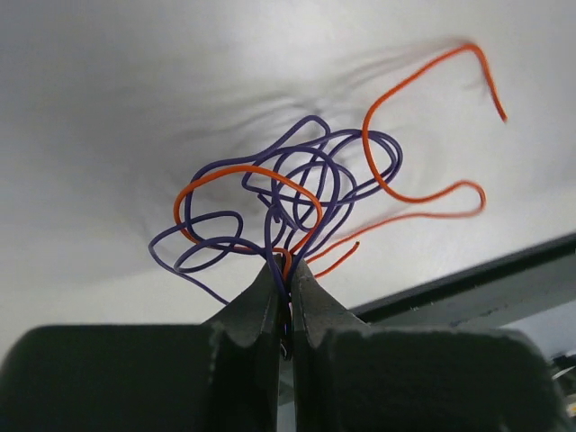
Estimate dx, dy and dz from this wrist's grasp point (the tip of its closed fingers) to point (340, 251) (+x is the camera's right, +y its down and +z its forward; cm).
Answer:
(2.9, -0.1, 3.9)

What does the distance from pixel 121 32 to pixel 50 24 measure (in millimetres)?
15

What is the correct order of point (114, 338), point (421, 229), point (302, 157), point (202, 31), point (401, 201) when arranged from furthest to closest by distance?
point (421, 229), point (401, 201), point (302, 157), point (202, 31), point (114, 338)

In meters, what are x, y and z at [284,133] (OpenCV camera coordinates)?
(-0.002, -0.030, 0.122)

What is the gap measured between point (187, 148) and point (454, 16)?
0.093 m

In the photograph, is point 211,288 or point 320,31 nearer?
point 320,31

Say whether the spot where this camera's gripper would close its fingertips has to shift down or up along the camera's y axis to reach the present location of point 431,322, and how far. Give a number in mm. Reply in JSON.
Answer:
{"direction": "down", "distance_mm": 73}

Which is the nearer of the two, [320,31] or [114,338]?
[114,338]

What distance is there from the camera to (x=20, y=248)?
126 millimetres

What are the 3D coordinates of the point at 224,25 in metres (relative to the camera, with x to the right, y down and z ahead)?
(-0.017, -0.051, 0.091)

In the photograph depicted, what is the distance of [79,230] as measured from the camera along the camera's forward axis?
127mm

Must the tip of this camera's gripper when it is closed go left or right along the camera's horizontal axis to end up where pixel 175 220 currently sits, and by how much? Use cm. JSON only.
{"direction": "left", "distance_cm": 4.1}

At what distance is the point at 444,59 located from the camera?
0.390 ft

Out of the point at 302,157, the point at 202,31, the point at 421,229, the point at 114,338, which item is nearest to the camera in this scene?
the point at 114,338

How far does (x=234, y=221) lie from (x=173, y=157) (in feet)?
0.137

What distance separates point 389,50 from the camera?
4.35 inches

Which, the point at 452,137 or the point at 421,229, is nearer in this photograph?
the point at 452,137

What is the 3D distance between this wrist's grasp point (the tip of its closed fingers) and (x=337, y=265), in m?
0.057

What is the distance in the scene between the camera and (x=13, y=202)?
0.111m

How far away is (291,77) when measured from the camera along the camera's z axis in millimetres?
108

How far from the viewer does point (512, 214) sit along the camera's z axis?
0.711ft

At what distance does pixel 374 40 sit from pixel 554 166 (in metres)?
0.146

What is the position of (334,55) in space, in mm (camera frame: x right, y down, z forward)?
(13, -50, 106)

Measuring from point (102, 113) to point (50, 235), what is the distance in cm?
5.5

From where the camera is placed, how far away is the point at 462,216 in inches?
7.84

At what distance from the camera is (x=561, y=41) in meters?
0.128
